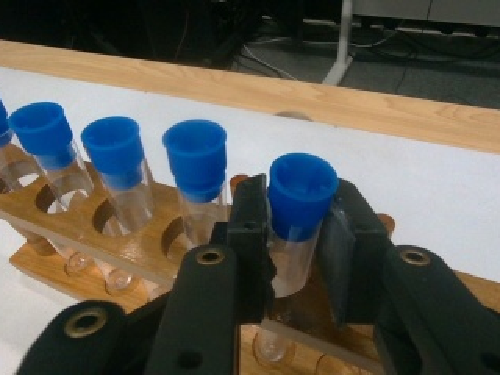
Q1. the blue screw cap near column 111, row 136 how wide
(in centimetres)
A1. 1.4 cm

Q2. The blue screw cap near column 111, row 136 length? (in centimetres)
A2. 2.2 cm

